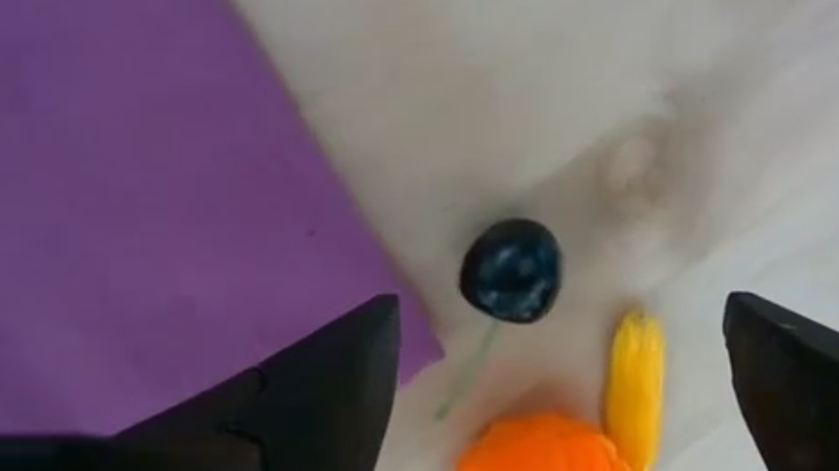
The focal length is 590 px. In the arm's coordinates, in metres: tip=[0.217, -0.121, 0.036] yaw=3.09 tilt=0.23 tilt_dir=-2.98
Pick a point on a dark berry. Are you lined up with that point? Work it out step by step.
Dark berry: pixel (512, 268)
Where the gripper would land: (505, 254)
Gap right in the picture ≈ 0.001 m
Gap up in the picture ≈ -0.003 m
Picture right, in the arm's axes = (cos(yaw), sin(yaw)) = (cos(3.09), sin(3.09)) = (-0.999, 0.052)
Picture up, in the arm's axes = (-sin(yaw), cos(yaw)) = (-0.052, -0.999)
Move = gap right × picture right + gap up × picture up = 0.001 × (-0.999, 0.052) + (-0.003) × (-0.052, -0.999) = (-0.001, 0.003) m
New position = tip + move = (0.217, -0.121) + (-0.001, 0.003) = (0.216, -0.118) m
Length of the move = √((-0.001)² + 0.003²) = 0.003 m
Lined up (within 0.02 m)? 0.003 < 0.02, so yes
